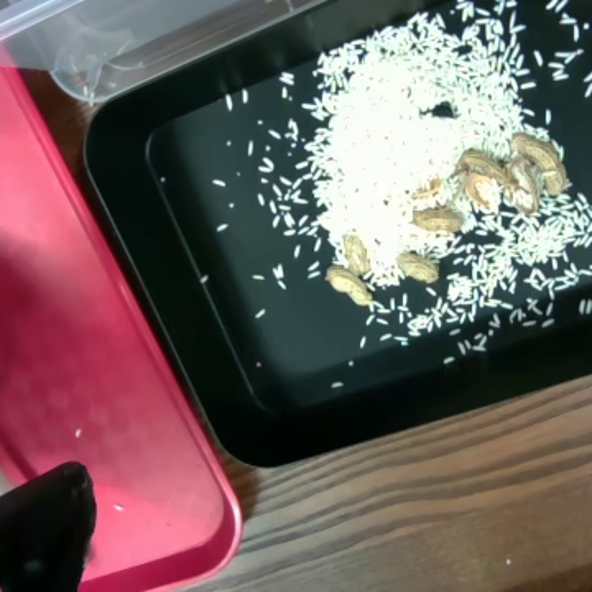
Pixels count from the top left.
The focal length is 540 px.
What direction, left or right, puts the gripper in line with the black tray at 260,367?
left
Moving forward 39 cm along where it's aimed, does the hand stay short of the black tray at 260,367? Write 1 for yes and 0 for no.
0
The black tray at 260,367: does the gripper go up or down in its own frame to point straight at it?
down
